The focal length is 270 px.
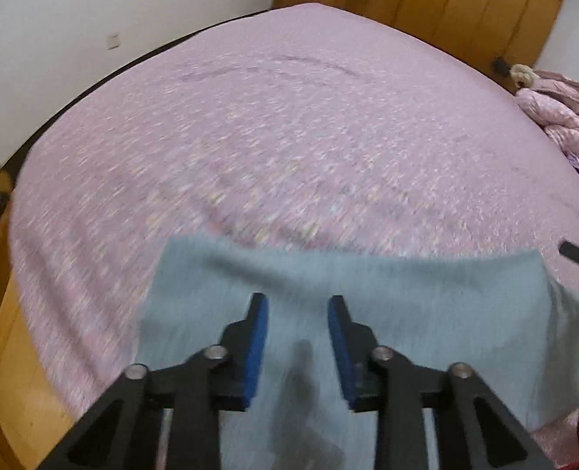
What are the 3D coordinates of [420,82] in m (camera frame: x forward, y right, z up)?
(0.434, 0.265, 0.312)

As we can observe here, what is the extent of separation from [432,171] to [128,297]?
0.293 m

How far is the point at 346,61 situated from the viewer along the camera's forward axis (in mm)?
399

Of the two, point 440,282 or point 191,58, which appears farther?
point 191,58

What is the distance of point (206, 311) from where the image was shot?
141mm

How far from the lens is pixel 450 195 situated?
0.234 metres

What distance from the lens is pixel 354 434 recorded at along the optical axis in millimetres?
111

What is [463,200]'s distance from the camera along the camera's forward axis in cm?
23.5

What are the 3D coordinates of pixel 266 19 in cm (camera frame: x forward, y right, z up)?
(54.4, -6.8, 57.9)

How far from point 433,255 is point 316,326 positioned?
113 mm

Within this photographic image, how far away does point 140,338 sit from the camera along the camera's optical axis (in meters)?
0.136

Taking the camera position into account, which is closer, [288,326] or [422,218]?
[288,326]

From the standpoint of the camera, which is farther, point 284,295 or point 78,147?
point 78,147

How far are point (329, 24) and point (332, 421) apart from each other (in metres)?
0.908

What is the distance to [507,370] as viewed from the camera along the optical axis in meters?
0.137

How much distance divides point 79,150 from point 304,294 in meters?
0.240

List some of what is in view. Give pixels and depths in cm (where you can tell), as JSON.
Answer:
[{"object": "bed", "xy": [306, 133], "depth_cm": 24.0}, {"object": "pants", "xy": [349, 307]}]

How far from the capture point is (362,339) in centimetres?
8.8
